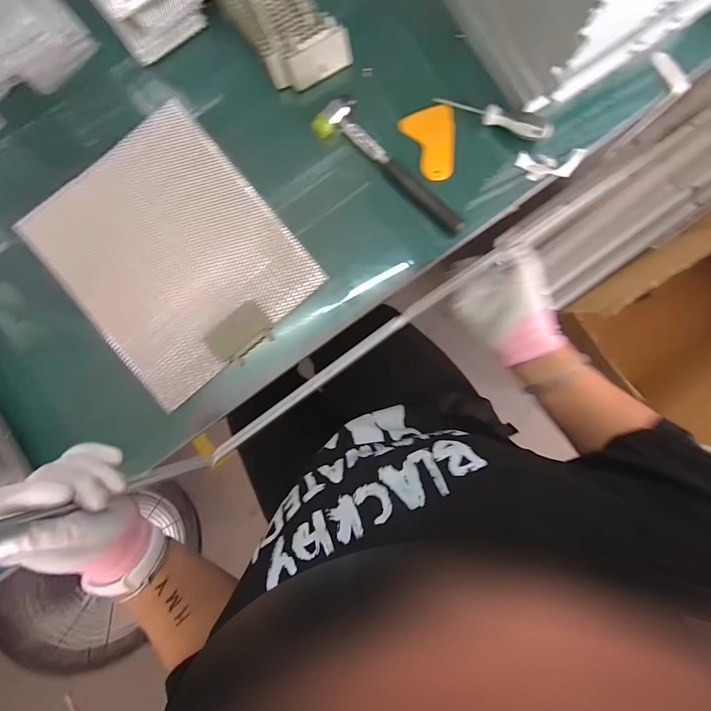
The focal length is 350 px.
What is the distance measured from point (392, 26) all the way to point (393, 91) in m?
0.09

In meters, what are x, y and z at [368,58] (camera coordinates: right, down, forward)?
(0.025, -0.566, 0.665)

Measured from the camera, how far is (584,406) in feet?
1.27

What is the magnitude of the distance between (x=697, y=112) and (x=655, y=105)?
0.26 metres

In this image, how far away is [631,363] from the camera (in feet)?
2.46

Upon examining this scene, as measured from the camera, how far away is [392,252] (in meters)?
1.15

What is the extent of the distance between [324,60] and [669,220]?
0.66 m

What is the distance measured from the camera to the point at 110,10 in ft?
1.47

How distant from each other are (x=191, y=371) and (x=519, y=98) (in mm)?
572

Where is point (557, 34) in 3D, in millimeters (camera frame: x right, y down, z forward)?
(221, -350, 381)

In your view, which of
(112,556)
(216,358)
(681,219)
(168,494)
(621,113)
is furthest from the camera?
(168,494)

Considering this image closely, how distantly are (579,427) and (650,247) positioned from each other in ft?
1.57

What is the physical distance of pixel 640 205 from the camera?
0.65 meters

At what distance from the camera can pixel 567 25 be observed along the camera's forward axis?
0.37m

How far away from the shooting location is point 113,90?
555mm

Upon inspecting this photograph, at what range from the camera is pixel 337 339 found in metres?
0.53

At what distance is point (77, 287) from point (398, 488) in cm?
48.0

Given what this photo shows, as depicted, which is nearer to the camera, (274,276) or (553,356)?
(553,356)

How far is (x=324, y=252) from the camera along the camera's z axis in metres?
1.18

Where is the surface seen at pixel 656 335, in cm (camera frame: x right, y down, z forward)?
(63.8, -4.3, 74.0)

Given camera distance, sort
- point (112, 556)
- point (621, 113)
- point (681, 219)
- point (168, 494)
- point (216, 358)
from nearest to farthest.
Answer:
point (112, 556)
point (216, 358)
point (621, 113)
point (681, 219)
point (168, 494)

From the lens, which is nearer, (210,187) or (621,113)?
(210,187)

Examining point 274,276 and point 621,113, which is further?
point 621,113
